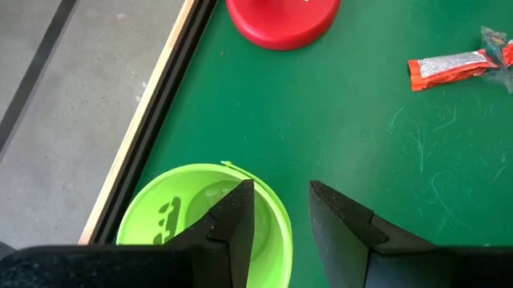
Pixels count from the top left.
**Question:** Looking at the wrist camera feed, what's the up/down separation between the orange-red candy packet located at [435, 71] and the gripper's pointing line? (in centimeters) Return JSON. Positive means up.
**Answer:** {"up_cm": 3.4}

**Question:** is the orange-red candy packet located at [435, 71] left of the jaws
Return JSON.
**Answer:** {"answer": false}

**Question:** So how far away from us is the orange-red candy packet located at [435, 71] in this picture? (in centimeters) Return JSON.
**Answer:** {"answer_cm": 31.3}

